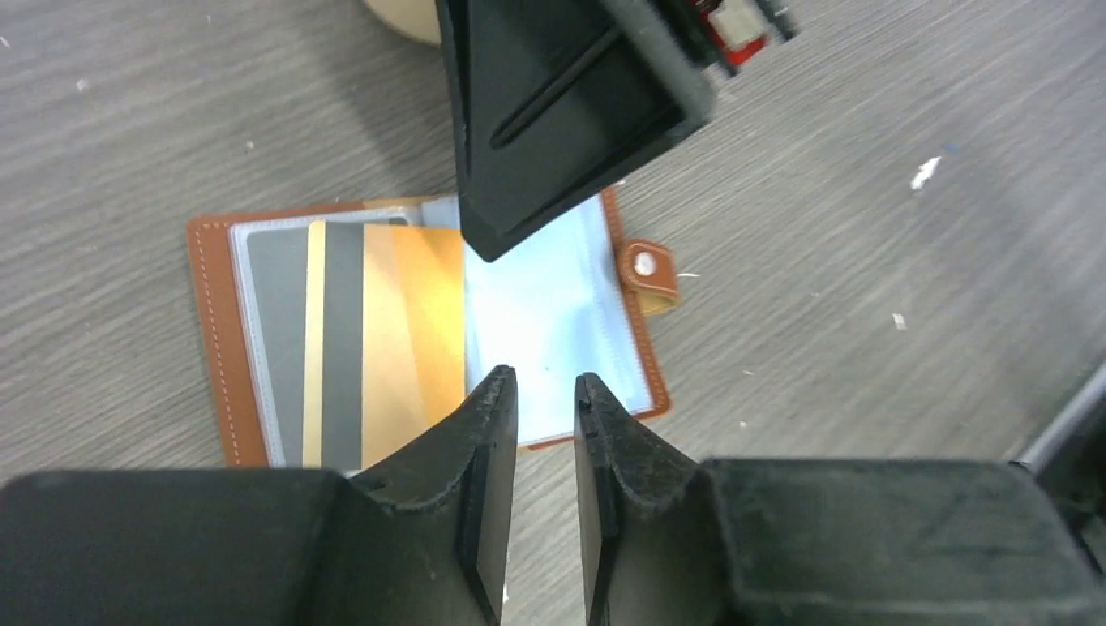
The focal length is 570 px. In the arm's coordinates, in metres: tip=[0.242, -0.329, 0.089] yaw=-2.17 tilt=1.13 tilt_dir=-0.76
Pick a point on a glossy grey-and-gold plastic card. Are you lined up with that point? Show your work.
Glossy grey-and-gold plastic card: at (377, 339)
Spot straight below the gripper: (486, 403)
Offset right in the picture ≈ -0.042 m
Offset up in the picture ≈ 0.020 m
Picture right, in the arm's axes = (cos(yaw), sin(yaw)) = (cos(-2.17), sin(-2.17)) = (-0.564, -0.826)
Picture up, in the arm's axes = (-sin(yaw), cos(yaw)) = (0.826, -0.564)
Move = offset right · picture right + offset up · picture up = -0.042 · (-0.564, -0.826) + 0.020 · (0.826, -0.564) = (0.040, 0.023) m
Goal = tip + move = (0.242, -0.329) + (0.040, 0.023) = (0.282, -0.306) m
Distance to move = √(0.040² + 0.023²) = 0.046 m
Lined up (within 0.02 m)? 0.046 ≥ 0.02, so no
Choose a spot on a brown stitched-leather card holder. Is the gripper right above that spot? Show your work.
Brown stitched-leather card holder: at (547, 313)
Spot straight below the gripper: (486, 403)
Offset right in the picture ≈ 0.019 m
Offset up in the picture ≈ 0.034 m
Picture right, in the arm's axes = (cos(yaw), sin(yaw)) = (cos(-2.17), sin(-2.17)) = (-0.564, -0.826)
Picture up, in the arm's axes = (-sin(yaw), cos(yaw)) = (0.826, -0.564)
Move = offset right · picture right + offset up · picture up = 0.019 · (-0.564, -0.826) + 0.034 · (0.826, -0.564) = (0.017, -0.035) m
Goal = tip + move = (0.242, -0.329) + (0.017, -0.035) = (0.259, -0.364) m
Distance to move = √(0.017² + (-0.035)²) = 0.039 m
Lined up (within 0.02 m)? 0.039 ≥ 0.02, so no
